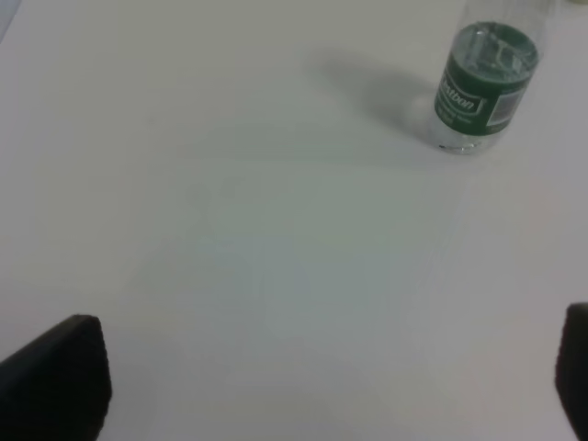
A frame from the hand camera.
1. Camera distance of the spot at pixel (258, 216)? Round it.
That's 38 cm.
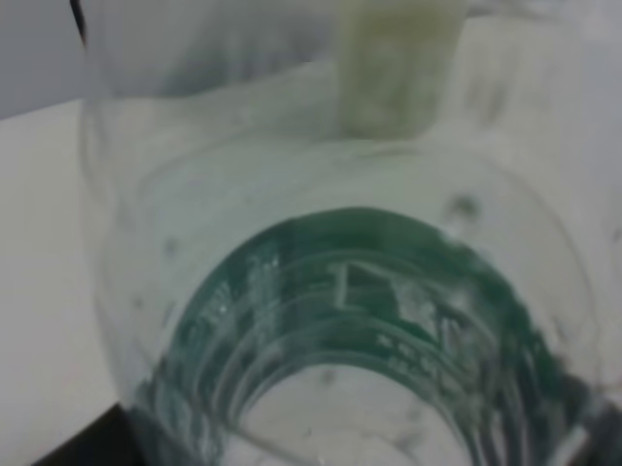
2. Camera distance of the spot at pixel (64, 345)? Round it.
That's 17 cm.
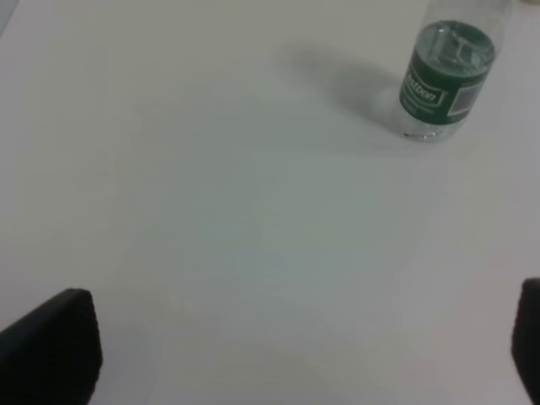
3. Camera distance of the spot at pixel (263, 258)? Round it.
That's 35 cm.
